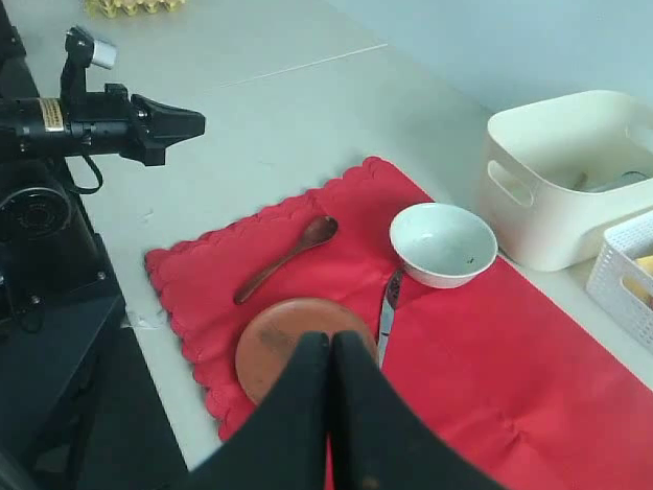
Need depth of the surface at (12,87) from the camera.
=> 98.3 centimetres.
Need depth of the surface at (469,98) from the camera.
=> 98.6 centimetres.
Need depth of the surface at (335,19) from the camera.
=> 124.0 centimetres.
